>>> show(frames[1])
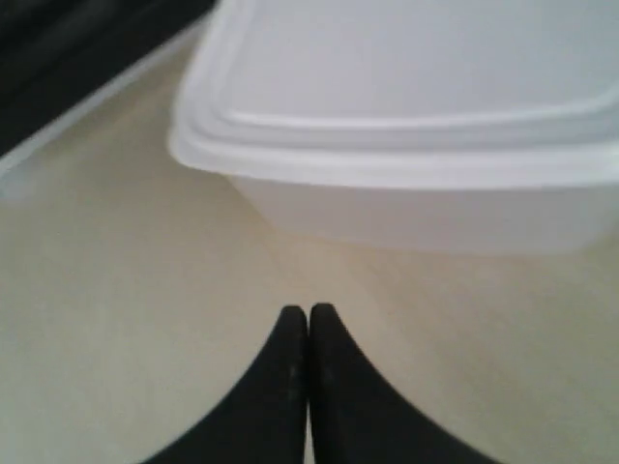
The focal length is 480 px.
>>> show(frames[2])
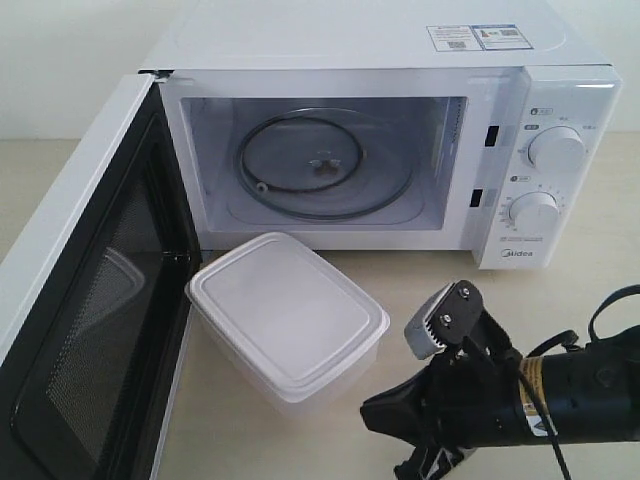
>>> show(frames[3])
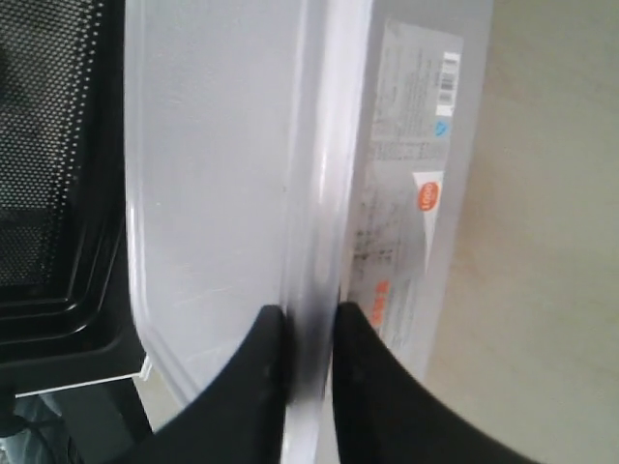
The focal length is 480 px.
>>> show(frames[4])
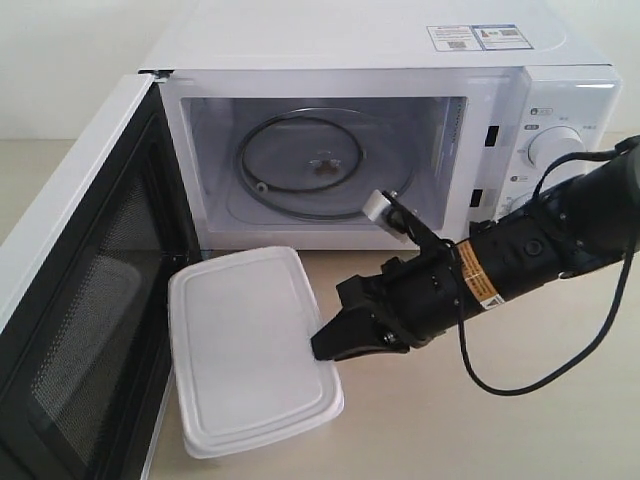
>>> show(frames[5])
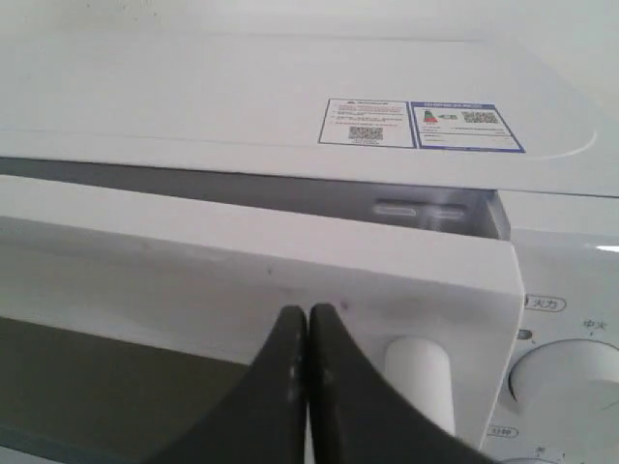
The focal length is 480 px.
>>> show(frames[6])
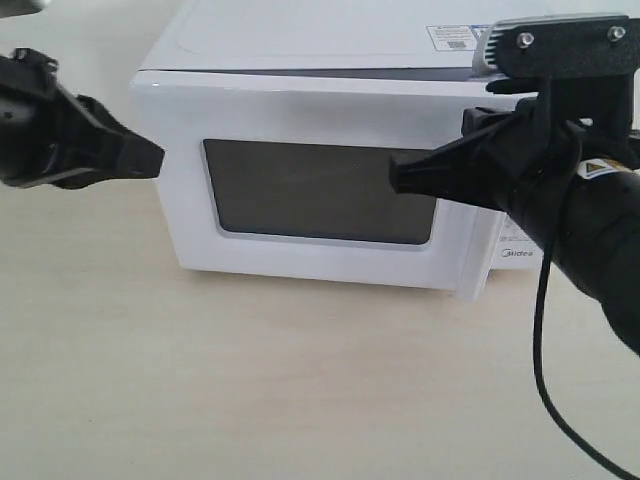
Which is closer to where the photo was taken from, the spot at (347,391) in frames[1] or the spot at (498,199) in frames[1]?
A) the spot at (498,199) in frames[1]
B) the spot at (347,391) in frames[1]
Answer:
B) the spot at (347,391) in frames[1]
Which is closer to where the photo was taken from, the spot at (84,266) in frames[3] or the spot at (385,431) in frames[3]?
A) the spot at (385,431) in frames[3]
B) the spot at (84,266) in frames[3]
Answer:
A) the spot at (385,431) in frames[3]
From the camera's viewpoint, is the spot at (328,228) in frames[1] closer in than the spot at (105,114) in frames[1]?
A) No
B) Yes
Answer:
B) Yes
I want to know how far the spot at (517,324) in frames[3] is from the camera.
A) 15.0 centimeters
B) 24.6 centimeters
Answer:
A) 15.0 centimeters
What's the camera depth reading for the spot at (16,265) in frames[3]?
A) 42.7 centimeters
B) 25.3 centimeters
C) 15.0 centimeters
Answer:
B) 25.3 centimeters
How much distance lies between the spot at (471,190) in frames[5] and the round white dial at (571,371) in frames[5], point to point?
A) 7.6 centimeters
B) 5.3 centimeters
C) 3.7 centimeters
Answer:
A) 7.6 centimeters
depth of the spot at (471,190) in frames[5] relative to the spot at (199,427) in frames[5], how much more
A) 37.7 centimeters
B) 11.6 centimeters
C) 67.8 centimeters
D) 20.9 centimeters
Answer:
B) 11.6 centimeters
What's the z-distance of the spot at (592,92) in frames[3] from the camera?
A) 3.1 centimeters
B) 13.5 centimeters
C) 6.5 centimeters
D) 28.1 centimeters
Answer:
B) 13.5 centimeters
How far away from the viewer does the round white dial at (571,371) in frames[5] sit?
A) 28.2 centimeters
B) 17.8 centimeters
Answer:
B) 17.8 centimeters
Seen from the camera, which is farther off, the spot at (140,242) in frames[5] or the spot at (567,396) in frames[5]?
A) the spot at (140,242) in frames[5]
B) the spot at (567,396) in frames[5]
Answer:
B) the spot at (567,396) in frames[5]
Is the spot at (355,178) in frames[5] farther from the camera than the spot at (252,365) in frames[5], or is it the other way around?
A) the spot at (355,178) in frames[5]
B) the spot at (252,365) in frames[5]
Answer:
A) the spot at (355,178) in frames[5]
